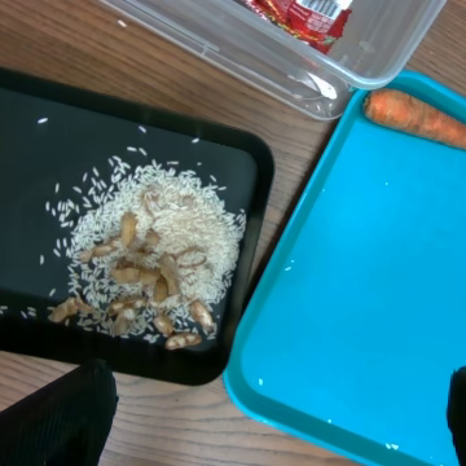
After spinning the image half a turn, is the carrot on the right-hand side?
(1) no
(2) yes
1

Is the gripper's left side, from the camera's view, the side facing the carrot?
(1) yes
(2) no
2

